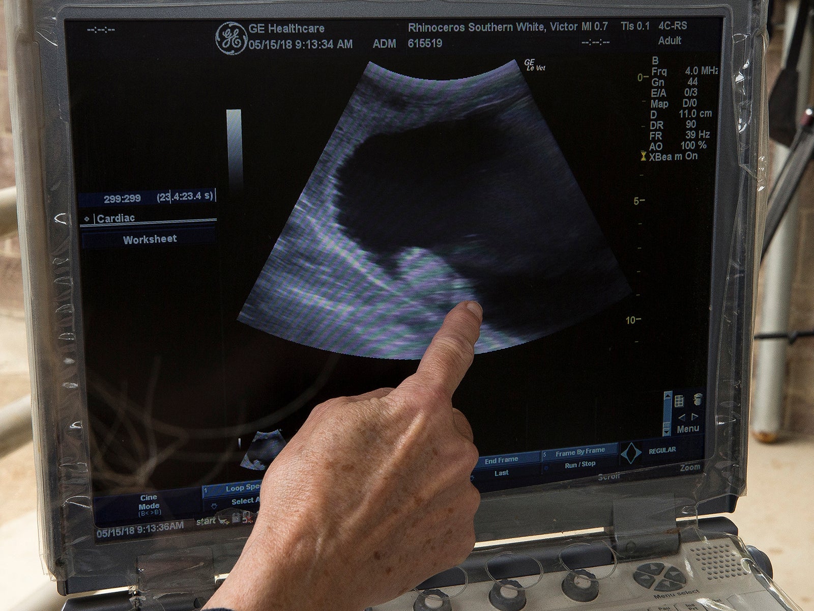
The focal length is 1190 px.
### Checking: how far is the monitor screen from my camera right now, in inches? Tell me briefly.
Maybe 22.4 inches.

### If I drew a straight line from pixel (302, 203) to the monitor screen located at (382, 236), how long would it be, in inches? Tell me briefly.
Roughly 1.7 inches.

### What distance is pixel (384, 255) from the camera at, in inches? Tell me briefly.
22.4 inches or so.

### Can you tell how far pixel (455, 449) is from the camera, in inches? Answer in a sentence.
Its depth is about 21.9 inches.

